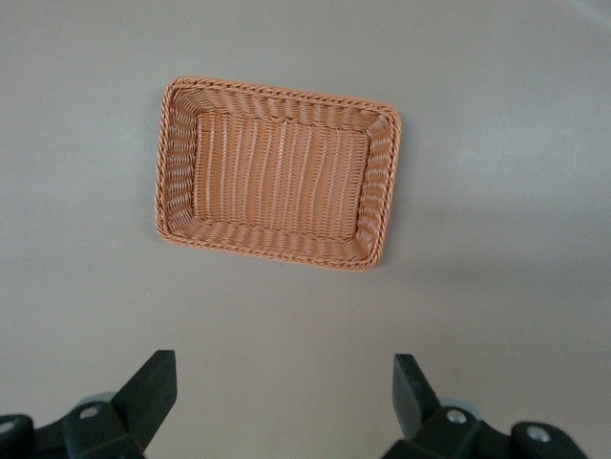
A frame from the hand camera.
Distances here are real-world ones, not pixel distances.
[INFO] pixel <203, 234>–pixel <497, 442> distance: 53.0 cm
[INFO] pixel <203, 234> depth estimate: 58.2 cm
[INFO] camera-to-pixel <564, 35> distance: 55.2 cm
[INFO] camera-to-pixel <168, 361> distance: 14.2 cm
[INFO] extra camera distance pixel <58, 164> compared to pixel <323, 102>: 8.7 cm
